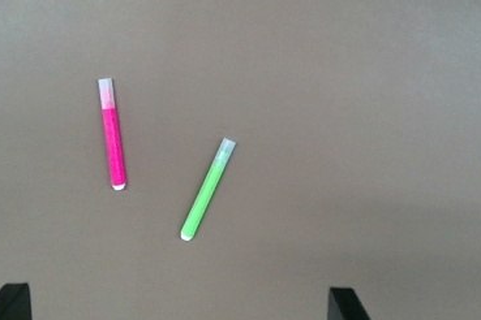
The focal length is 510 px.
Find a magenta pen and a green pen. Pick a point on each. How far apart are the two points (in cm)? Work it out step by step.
Magenta pen: at (112, 134), depth ≈ 59.1 cm
Green pen: at (207, 189), depth ≈ 60.0 cm
Gap in the image plane ≈ 12.9 cm
Depth gap = 60.0 − 59.1 = 0.9 cm
Distance = √(gap in the image plane² + depth gap²) = √(12.9² + 0.9²) = 12.9 cm
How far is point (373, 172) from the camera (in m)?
0.616
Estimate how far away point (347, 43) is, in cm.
60.1
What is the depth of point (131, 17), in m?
0.591
